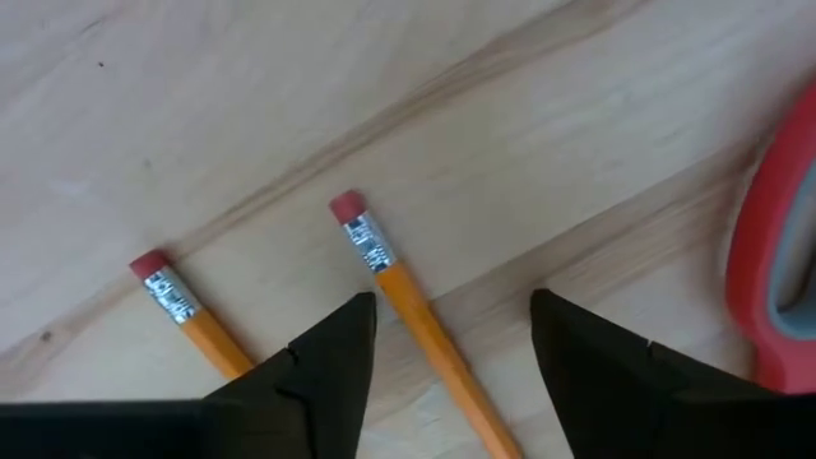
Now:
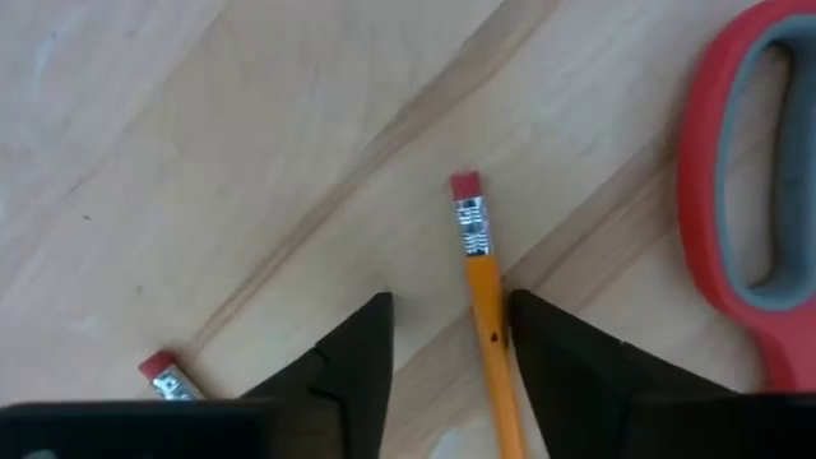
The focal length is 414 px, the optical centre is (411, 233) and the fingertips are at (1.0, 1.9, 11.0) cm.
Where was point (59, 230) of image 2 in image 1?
[63, 70]
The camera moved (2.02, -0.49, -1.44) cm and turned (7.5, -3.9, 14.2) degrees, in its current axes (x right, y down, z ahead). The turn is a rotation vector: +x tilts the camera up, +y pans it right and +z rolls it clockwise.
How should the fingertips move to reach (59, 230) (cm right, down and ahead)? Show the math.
Match in image 1: (63, 70)
Lens distortion: small
With the camera's turn undone = (63, 70) rotated by (-7.5, 3.9, -14.2) degrees = (97, 215)
Shift in x = 97 − 59 = 38 px
Pixels from centre = 97 − 411 = -314 px
Depth = (focal length × move right − pixels from centre × move ahead) / shift = (414 × 2.02 − (-314) × (-1.44)) / 38 = (836.28 − 452.16) / 38 = 384.12 / 38 = 10.1 cm
Right of the camera = (x − centre x) × depth / focal length = (59 − 411) × 10.1 / 414 = -8.6 cm
Down from the camera = (y − centre y) × depth / focal length = (230 − 233) × 10.1 / 414 = -0.1 cm
Offset = (right, down, depth) − fingertips = (-8.6, -0.1, 10.1) − (1.0, 1.9, 11.0) = (-9.6, -2.0, -0.9) cm
Would the fingertips close on that exact spot? no
